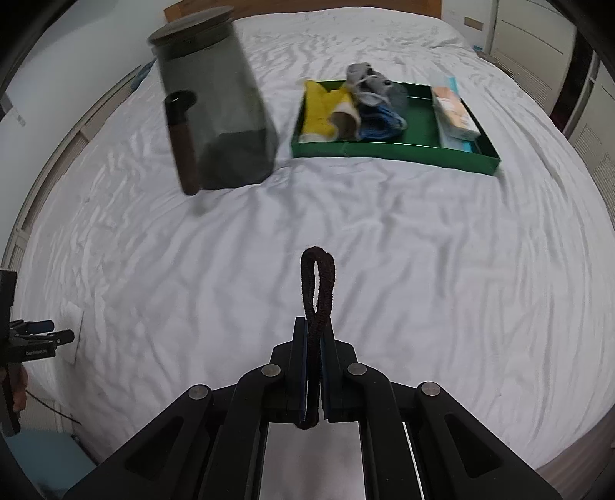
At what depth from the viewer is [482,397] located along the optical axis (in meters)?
0.135

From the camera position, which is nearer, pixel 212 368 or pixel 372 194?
pixel 212 368

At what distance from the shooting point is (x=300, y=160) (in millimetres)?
284

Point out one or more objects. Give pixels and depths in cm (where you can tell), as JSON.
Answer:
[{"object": "bed", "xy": [384, 246], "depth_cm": 21.6}, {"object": "dark jar", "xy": [215, 100]}]

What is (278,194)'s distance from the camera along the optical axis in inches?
9.88

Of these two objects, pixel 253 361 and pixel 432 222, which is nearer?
pixel 253 361

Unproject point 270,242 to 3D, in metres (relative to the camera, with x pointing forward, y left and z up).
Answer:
(0.203, 0.031, 0.015)

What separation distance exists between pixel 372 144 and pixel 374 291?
0.599ft

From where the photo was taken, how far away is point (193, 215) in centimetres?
23.1

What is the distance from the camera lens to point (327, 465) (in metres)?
0.116

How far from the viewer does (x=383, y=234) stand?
8.78 inches

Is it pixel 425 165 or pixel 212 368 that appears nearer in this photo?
pixel 212 368

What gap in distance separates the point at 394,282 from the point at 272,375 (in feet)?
0.506

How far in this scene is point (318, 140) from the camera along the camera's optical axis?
28.2 centimetres

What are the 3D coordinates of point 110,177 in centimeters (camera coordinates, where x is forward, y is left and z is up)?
(31.6, 36.6, 15.3)

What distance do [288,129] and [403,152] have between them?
0.571 feet

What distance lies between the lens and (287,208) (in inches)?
9.34

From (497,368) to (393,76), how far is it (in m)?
0.602
